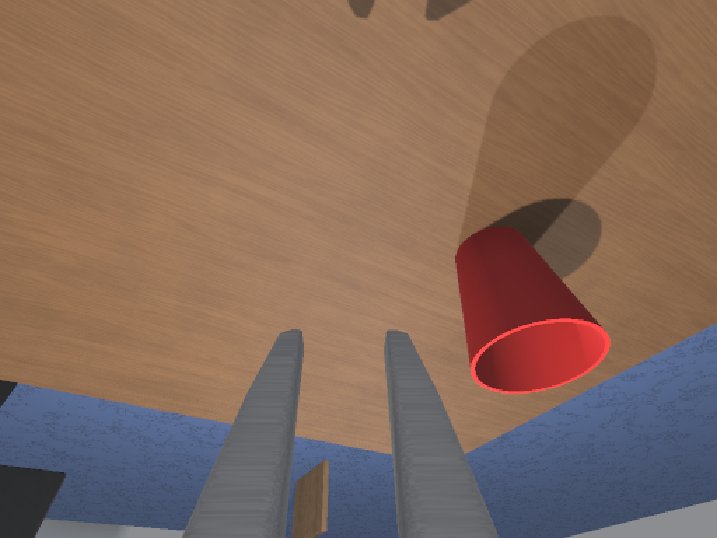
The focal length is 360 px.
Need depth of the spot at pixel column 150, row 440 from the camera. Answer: Approx. 210.2 centimeters
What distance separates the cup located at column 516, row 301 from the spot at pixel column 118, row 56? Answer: Approx. 28.2 centimeters
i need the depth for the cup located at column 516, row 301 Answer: Approx. 23.1 centimeters
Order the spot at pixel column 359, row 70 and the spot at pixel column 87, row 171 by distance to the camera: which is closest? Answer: The spot at pixel column 359, row 70
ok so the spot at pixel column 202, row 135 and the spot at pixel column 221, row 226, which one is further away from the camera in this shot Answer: The spot at pixel column 221, row 226
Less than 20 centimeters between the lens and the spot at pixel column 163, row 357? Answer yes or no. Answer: No
